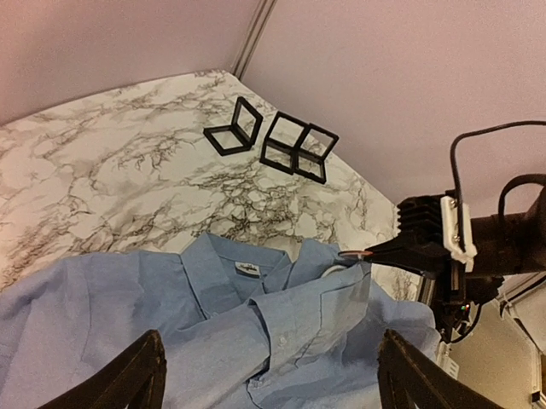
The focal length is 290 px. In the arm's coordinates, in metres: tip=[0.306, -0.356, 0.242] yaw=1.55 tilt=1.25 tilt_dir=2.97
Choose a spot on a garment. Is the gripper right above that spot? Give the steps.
Garment: pixel (260, 332)
Spot straight below the gripper: (190, 391)
Offset right in the image ≈ 0.053 m
Offset up in the image ≈ 0.057 m
Image right, in the arm's axes = (cos(yaw), sin(yaw)) = (cos(1.55), sin(1.55)) = (0.021, 1.000)
Image up, in the arm's axes = (-sin(yaw), cos(yaw)) = (-1.000, 0.021)
Move = offset right × image right + offset up × image up = 0.053 × (0.021, 1.000) + 0.057 × (-1.000, 0.021) = (-0.056, 0.054) m
Goal = tip + move = (0.306, -0.356) + (-0.056, 0.054) = (0.250, -0.302) m
Distance to move = √((-0.056)² + 0.054²) = 0.078 m
Lined up (within 0.02 m)? 0.078 ≥ 0.02, so no
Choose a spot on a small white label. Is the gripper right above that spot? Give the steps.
Small white label: pixel (245, 268)
Spot straight below the gripper: (190, 391)
Offset right in the image ≈ 0.060 m
Offset up in the image ≈ 0.169 m
Image right, in the arm's axes = (cos(yaw), sin(yaw)) = (cos(1.55), sin(1.55)) = (0.021, 1.000)
Image up, in the arm's axes = (-sin(yaw), cos(yaw)) = (-1.000, 0.021)
Move = offset right × image right + offset up × image up = 0.060 × (0.021, 1.000) + 0.169 × (-1.000, 0.021) = (-0.168, 0.064) m
Goal = tip + move = (0.306, -0.356) + (-0.168, 0.064) = (0.138, -0.292) m
Distance to move = √((-0.168)² + 0.064²) = 0.180 m
Lined up (within 0.02 m)? 0.180 ≥ 0.02, so no
